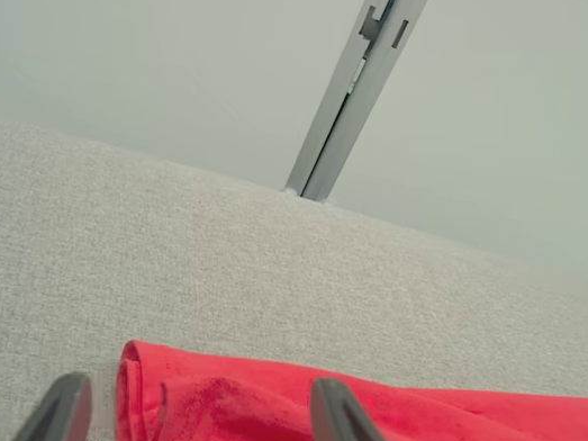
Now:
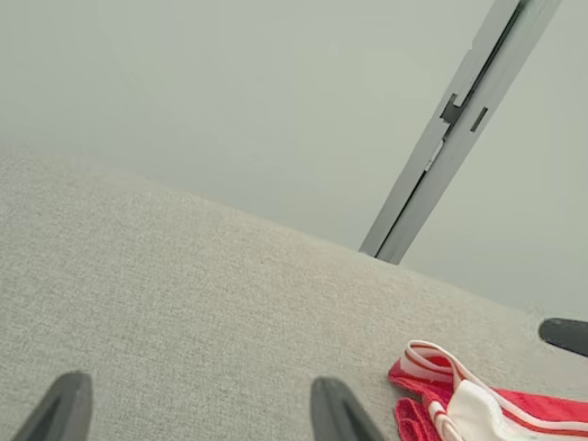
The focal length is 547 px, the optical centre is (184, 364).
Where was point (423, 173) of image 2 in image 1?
[346, 96]
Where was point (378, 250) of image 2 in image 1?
[305, 183]
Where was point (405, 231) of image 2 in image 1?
[332, 159]
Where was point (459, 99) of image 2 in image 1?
[378, 12]
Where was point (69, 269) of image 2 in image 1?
out of view
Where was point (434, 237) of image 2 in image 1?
[361, 166]
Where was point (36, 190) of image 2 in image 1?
out of view
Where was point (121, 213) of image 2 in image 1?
out of view
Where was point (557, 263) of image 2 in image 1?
[485, 184]
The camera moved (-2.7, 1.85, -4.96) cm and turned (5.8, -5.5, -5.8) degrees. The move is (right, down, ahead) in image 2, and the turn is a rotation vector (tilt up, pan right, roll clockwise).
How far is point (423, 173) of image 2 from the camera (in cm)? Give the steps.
Match in image 1: (346, 96)
Lens distortion: small
Corrected for the turn = (346, 96) rotated by (-5.8, 5.5, 5.8) degrees = (420, 173)
Shift in x = 420 - 423 = -3 px, too small to triangulate
Depth by eye ≈ 83.2 cm
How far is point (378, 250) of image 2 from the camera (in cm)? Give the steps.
Match in image 1: (305, 183)
Lens distortion: small
Corrected for the turn = (305, 183) rotated by (-5.8, 5.5, 5.8) degrees = (372, 254)
Shift in x = 372 - 378 = -6 px, too small to triangulate
Depth by eye ≈ 90.6 cm
